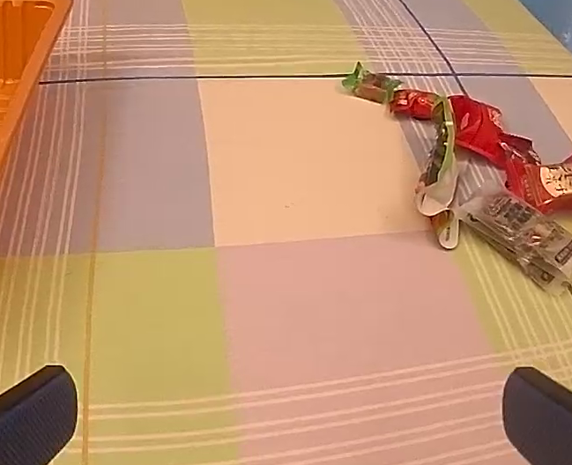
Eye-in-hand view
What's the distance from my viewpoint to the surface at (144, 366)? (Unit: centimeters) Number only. 33
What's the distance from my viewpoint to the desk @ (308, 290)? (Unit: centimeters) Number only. 38
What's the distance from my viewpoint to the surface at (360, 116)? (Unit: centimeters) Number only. 50
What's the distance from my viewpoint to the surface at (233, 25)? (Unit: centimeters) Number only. 57
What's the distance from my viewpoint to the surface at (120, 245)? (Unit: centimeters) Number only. 38
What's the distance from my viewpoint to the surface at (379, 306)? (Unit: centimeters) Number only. 37
